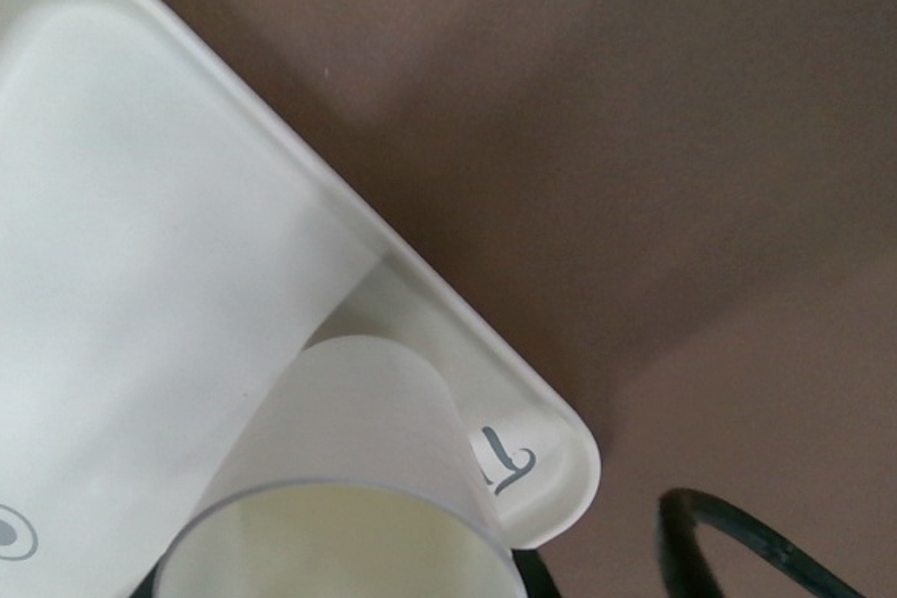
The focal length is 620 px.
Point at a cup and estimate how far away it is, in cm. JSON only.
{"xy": [341, 586], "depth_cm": 15.1}
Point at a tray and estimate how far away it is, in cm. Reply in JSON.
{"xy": [118, 245], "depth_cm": 17.8}
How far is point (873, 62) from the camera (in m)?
0.147
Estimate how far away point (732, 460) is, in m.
0.204
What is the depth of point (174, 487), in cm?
22.3
